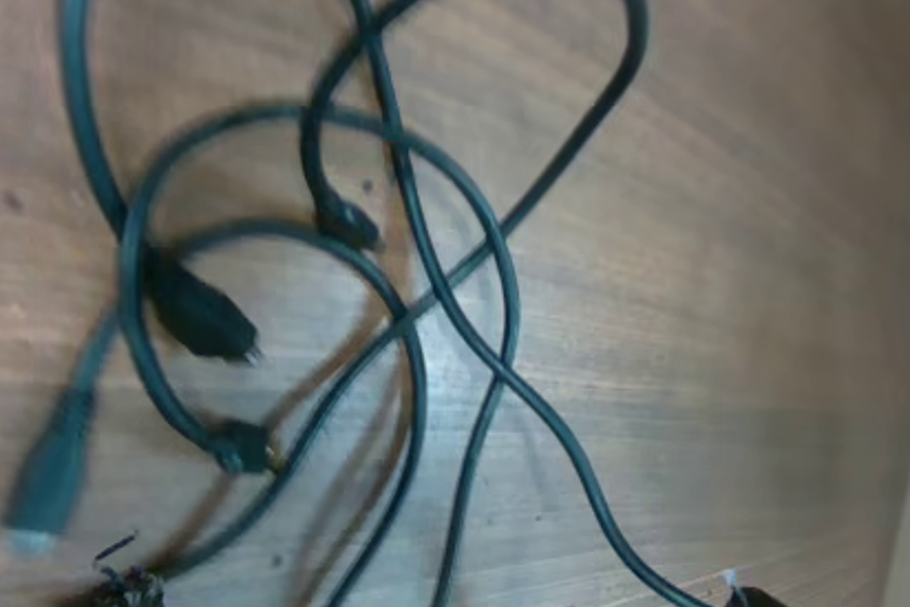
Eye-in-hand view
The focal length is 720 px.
(1) How long is the small plug seen at (47,484), measured along its longest visible side, in millimeters? Number only.
Solution: 47
